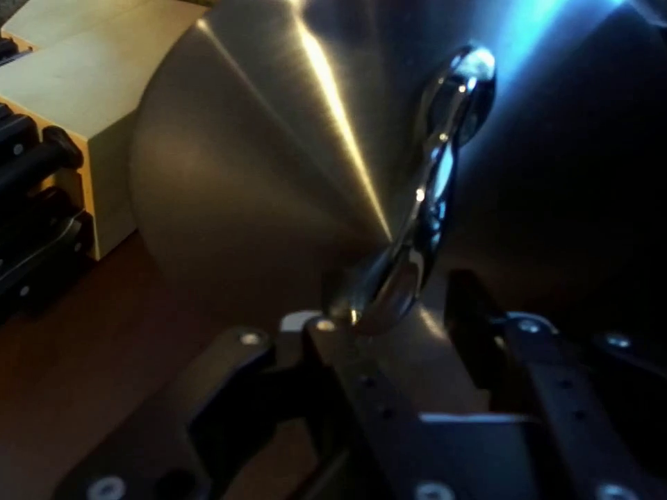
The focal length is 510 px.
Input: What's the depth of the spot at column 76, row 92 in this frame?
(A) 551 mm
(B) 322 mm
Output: B
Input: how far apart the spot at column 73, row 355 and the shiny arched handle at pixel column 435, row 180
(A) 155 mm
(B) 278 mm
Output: B
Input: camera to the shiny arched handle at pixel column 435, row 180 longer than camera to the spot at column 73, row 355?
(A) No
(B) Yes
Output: A
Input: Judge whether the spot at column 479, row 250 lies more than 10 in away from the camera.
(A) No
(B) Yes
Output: A
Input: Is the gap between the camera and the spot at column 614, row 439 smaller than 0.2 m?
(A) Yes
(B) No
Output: A
